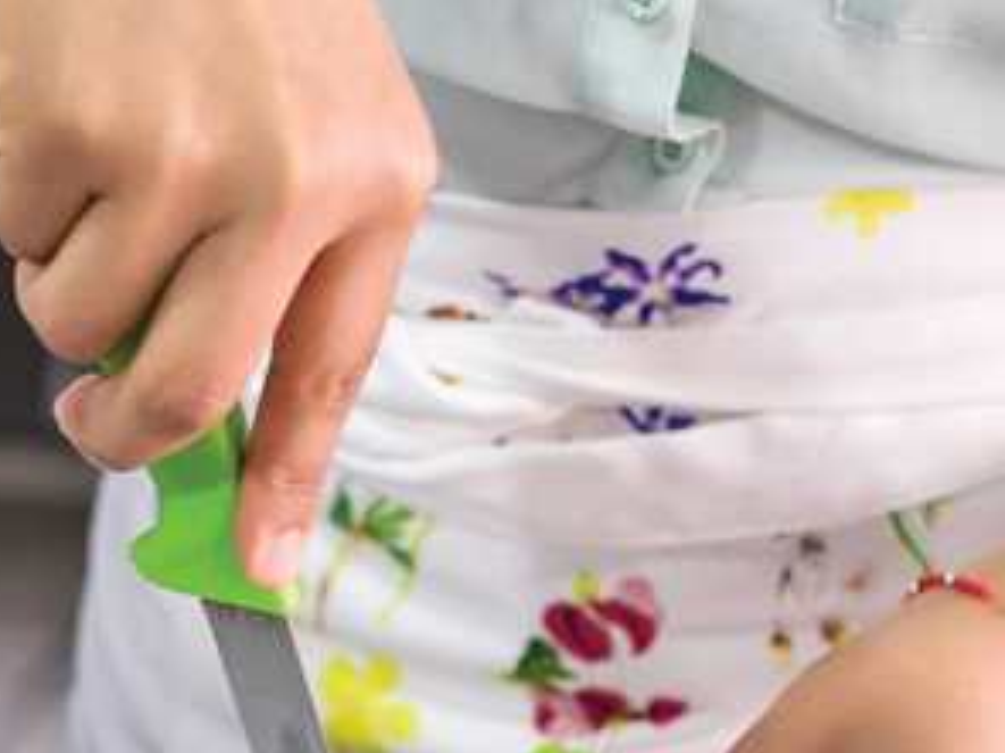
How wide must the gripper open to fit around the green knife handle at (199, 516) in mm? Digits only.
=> 24
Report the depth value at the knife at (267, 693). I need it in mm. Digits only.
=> 641
